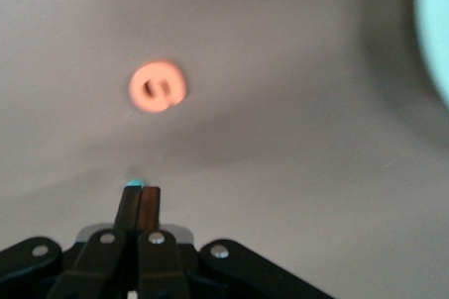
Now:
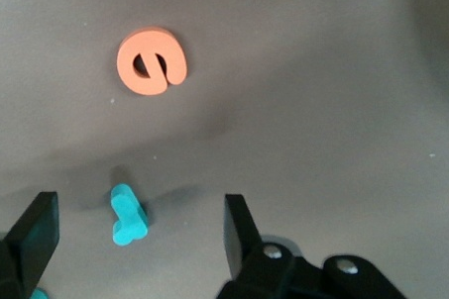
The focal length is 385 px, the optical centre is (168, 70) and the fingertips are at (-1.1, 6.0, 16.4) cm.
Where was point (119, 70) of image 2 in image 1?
[132, 93]
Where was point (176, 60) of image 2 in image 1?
[176, 86]
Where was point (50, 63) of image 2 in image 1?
[81, 86]
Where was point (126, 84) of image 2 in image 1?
[137, 103]
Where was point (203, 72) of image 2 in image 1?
[196, 95]
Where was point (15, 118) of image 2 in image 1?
[54, 126]
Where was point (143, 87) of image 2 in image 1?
[150, 106]
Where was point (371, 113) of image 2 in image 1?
[333, 130]
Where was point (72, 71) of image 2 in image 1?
[98, 92]
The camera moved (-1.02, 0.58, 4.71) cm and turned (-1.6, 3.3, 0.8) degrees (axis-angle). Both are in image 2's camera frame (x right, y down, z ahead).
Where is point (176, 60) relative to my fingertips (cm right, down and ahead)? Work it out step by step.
Same point in image 1: (176, 86)
Lens distortion: small
Corrected for the turn = (176, 86) rotated by (1.6, -3.3, -0.8) degrees = (154, 75)
Shift in x = 154 − 176 = -22 px
Pixels from centre = 154 − 168 = -14 px
Depth = (focal length × move right − pixels from centre × move ahead) / shift = (385 × (-1.02) − (-14) × 4.71) / (-22) = (-392.7 − (-65.94)) / (-22) = -326.76 / (-22) = 14.9 cm
Right of the camera = (x − centre x) × depth / focal length = (176 − 168) × 14.9 / 385 = 0.3 cm
Down from the camera = (y − centre y) × depth / focal length = (60 − 70) × 14.9 / 385 = -0.4 cm
Offset = (right, down, depth) − fingertips = (0.3, -0.4, 14.9) − (-1.1, 6.0, 16.4) = (1.4, -6.4, -1.5) cm
Between the fingers? no
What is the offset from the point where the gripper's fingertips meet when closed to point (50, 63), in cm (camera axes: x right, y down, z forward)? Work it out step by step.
Same point in image 1: (81, 86)
Lens distortion: small, but the point shifts too little to triangulate reliably
Depth ≈ 14.9 cm
Right of the camera = (x − centre x) × depth / focal length = (50 − 168) × 14.9 / 385 = -4.6 cm
Down from the camera = (y − centre y) × depth / focal length = (63 − 70) × 14.9 / 385 = -0.3 cm
Offset = (right, down, depth) − fingertips = (-4.6, -0.3, 14.9) − (-1.1, 6.0, 16.4) = (-3.5, -6.3, -1.5) cm
Between the fingers? no
